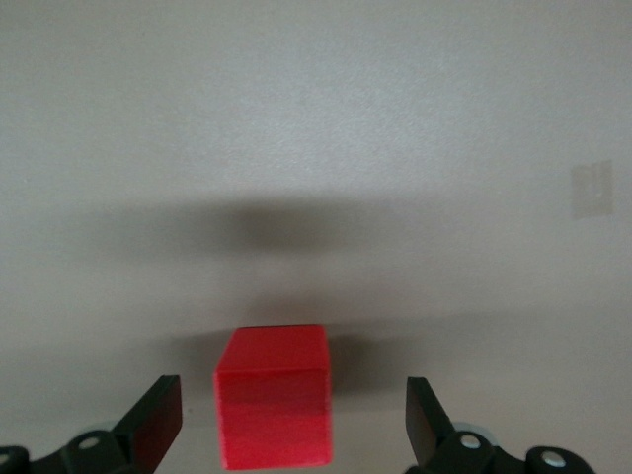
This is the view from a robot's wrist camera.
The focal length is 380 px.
**Depth of point (x=45, y=142) from the viewer? Round it.**
19 cm

**Roughly how far is point (x=135, y=365) from point (x=561, y=192) in the actual scene? Round it.**
25 cm

**Please report the distance between the lens and point (x=561, y=192). Round it.**
20 cm

**At what distance from the camera does point (x=182, y=332) appear? Round it.**
21 cm

